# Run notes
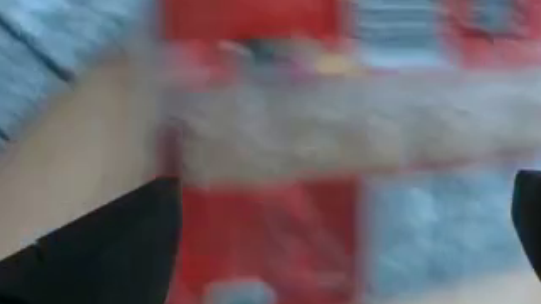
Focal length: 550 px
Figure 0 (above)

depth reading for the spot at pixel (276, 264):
14.6 cm
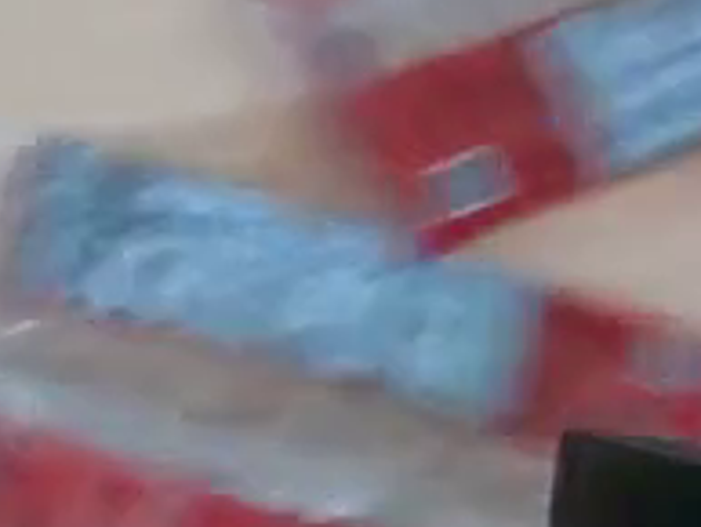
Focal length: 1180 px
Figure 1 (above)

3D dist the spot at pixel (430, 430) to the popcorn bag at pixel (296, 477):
3.3 cm
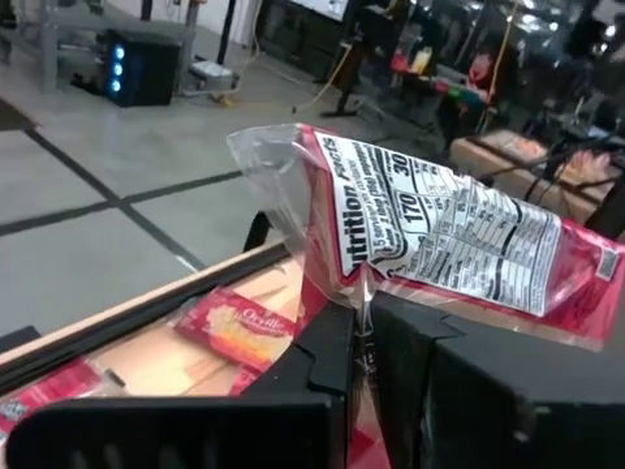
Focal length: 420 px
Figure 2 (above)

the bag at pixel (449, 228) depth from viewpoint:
13.5 cm
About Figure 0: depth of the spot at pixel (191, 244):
13.6 cm
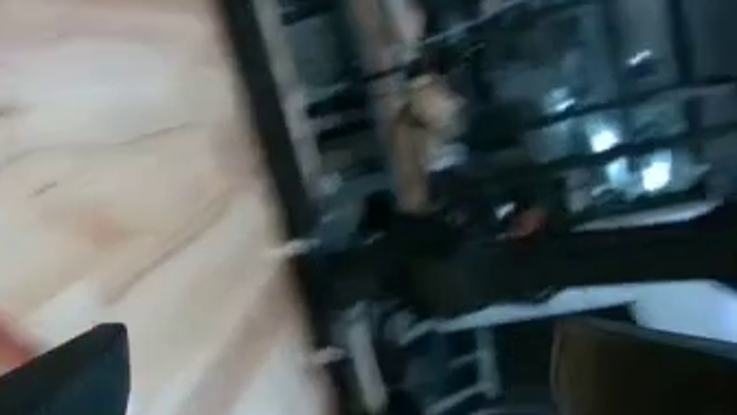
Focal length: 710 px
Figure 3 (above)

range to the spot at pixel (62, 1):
36.3 cm
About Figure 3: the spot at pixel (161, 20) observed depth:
49.0 cm
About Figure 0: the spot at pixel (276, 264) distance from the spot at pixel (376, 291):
3.3 cm
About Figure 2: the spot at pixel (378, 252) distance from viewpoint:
11.8 cm
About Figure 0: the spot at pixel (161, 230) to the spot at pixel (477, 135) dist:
10.3 cm
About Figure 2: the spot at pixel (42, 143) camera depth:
266.7 cm
